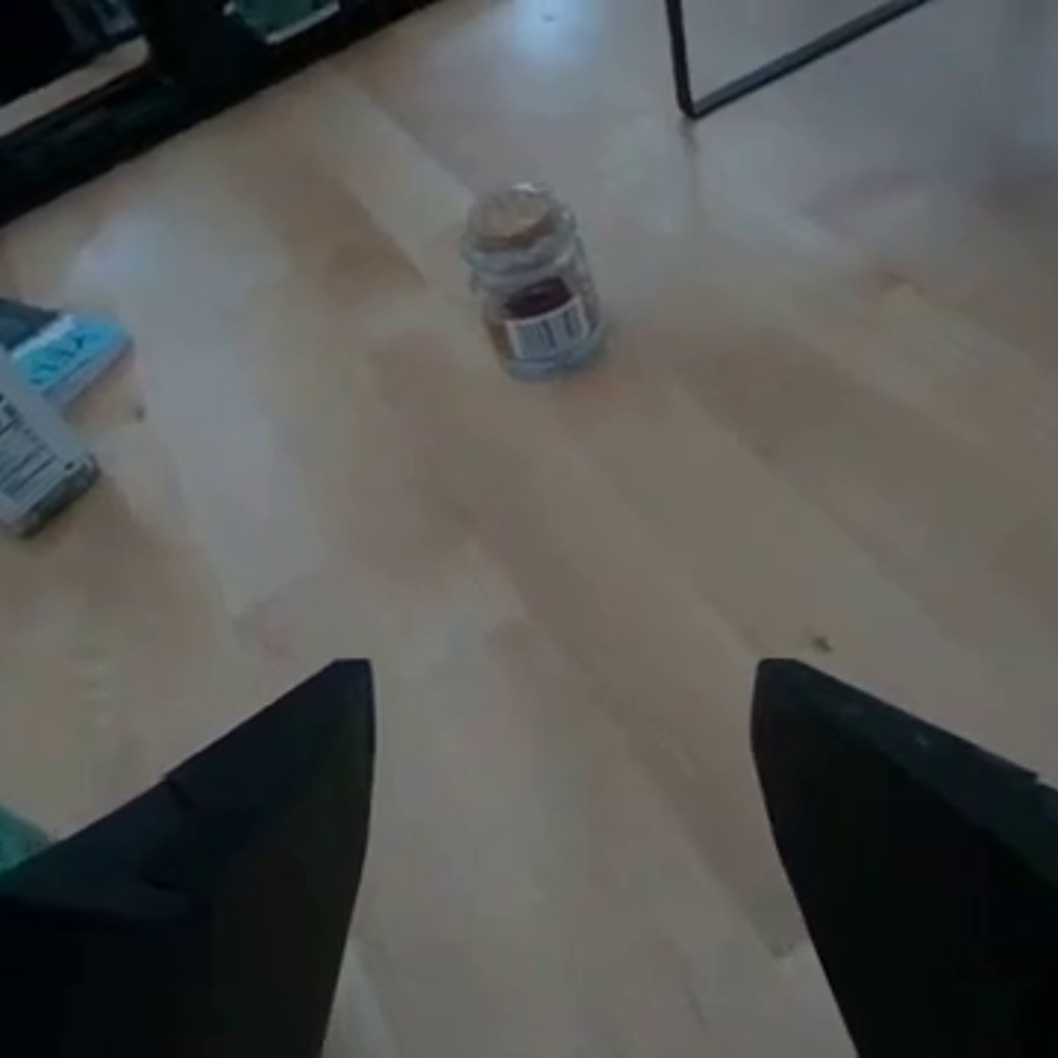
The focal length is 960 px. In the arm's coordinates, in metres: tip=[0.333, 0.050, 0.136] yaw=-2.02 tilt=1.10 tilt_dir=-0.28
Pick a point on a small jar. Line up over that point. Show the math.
Small jar: pixel (527, 260)
Spot straight below the gripper: (714, 1014)
Offset right in the picture ~ -0.021 m
Offset up in the picture ~ 0.219 m
Picture right, in the arm's axes = (cos(yaw), sin(yaw)) = (cos(-2.02), sin(-2.02)) = (-0.434, -0.901)
Picture up, in the arm's axes = (-sin(yaw), cos(yaw)) = (0.901, -0.434)
Move = offset right * picture right + offset up * picture up = -0.021 * (-0.434, -0.901) + 0.219 * (0.901, -0.434) = (0.206, -0.076) m
Target = tip + move = (0.333, 0.050) + (0.206, -0.076) = (0.539, -0.026) m
Distance to move = sqrt(0.206**2 + (-0.076)**2) = 0.220 m
Lined up before the move (within 0.02 m)? 0.220 >= 0.02, so no
